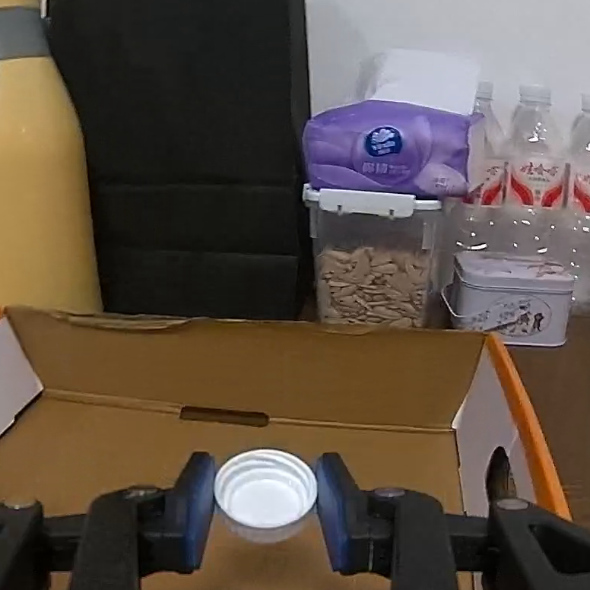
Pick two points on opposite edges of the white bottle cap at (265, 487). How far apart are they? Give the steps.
True size ≈ 2.4 cm
Edges: (265, 448), (265, 543)
Size in the image = 543 - 448 = 95 px
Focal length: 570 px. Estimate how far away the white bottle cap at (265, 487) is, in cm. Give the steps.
Depth = focal length · true size / size in the image = 570 · 2.4 / 95 = 14.4 cm
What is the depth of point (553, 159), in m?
0.48
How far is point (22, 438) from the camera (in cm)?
34.5
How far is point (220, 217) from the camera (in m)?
0.50
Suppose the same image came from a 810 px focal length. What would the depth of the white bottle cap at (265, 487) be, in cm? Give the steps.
Depth = focal length · true size / size in the image = 810 · 2.4 / 95 = 20.5 cm
